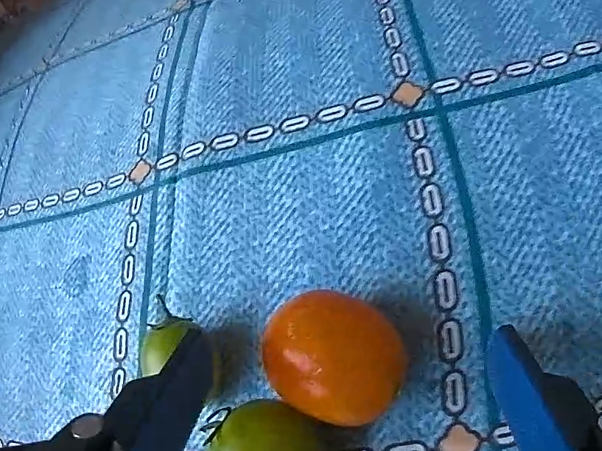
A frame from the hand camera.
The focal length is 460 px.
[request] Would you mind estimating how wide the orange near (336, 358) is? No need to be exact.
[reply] 4 cm
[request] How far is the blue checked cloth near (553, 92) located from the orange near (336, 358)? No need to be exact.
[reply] 13 cm
